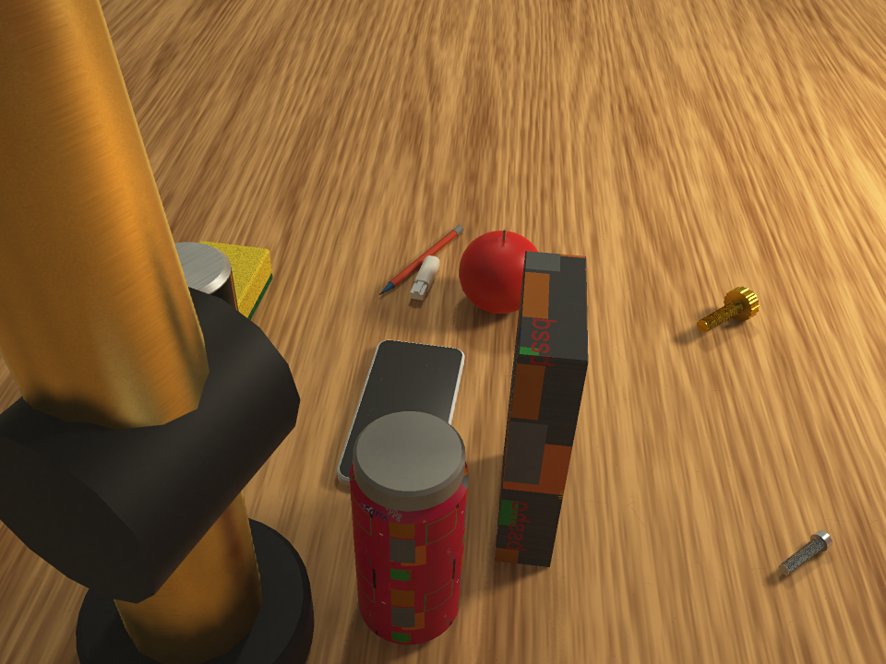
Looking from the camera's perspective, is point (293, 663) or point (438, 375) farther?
point (438, 375)

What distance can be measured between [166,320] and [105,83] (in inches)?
3.61

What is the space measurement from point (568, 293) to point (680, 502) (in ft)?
0.675

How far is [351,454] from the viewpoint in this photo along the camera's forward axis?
60.3 centimetres

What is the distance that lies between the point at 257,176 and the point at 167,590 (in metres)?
0.570

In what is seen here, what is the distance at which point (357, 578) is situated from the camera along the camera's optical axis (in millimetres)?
491

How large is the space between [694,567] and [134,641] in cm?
33.9

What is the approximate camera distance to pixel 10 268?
0.949ft

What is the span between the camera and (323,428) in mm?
632

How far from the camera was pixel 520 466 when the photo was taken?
1.595ft

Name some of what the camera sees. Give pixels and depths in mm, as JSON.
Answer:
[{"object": "pen", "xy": [421, 258], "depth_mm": 783}, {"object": "jar", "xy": [409, 525], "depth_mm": 423}]

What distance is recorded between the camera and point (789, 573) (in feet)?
1.773

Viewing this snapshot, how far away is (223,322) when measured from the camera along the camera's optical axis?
38.7cm

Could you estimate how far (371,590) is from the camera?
0.475 meters

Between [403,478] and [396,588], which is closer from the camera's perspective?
[403,478]

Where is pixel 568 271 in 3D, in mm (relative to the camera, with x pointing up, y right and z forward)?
(34, 71, 485)

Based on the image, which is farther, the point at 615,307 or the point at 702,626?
the point at 615,307

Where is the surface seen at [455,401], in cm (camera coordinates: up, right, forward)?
(-5.3, 0.9, 64.7)
